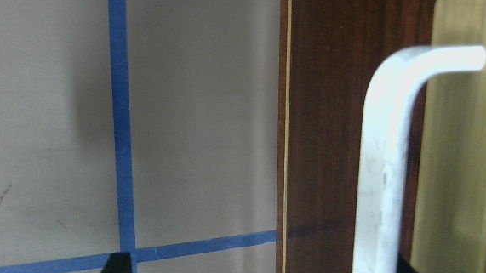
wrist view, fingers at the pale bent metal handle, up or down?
Up.
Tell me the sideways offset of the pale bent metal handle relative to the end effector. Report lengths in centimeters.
4.3 centimetres to the right.
